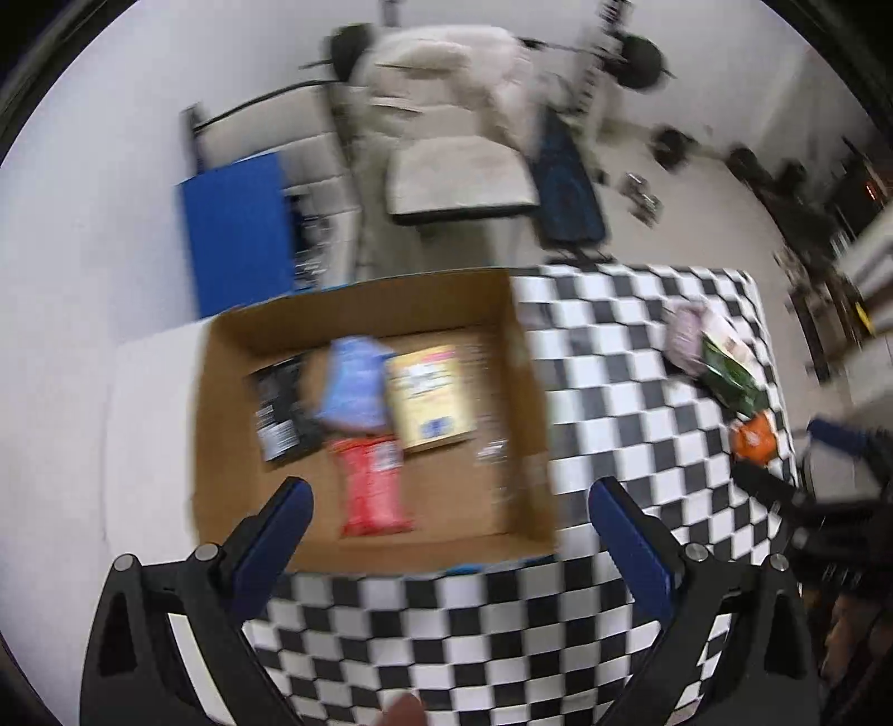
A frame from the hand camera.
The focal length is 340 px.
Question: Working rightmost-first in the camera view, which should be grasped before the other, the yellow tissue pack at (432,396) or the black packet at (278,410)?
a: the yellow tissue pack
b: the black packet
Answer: a

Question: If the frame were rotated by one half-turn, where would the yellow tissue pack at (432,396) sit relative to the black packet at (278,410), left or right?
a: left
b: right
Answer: a

